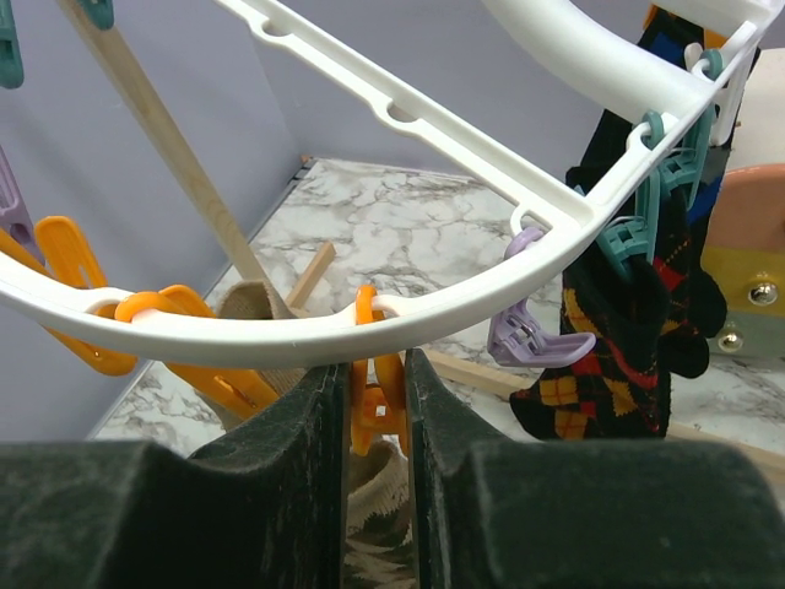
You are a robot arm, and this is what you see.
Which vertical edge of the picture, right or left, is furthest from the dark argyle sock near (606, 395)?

left

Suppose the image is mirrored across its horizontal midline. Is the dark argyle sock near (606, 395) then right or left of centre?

right

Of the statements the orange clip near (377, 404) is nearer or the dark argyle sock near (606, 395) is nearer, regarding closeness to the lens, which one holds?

the orange clip is nearer

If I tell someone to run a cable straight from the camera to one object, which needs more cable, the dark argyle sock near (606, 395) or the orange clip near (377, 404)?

the dark argyle sock

